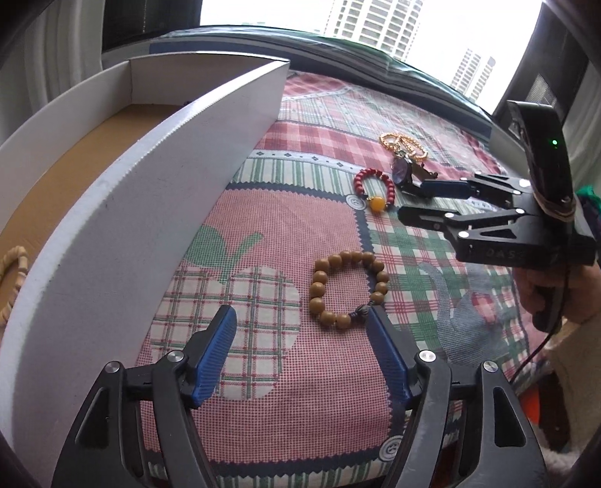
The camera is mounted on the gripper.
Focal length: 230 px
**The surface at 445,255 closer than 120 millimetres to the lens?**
no

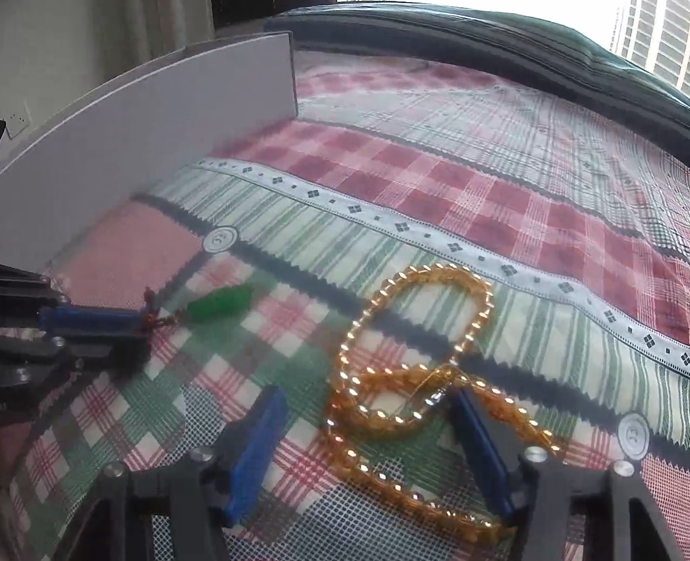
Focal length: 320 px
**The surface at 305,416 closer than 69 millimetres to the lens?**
no

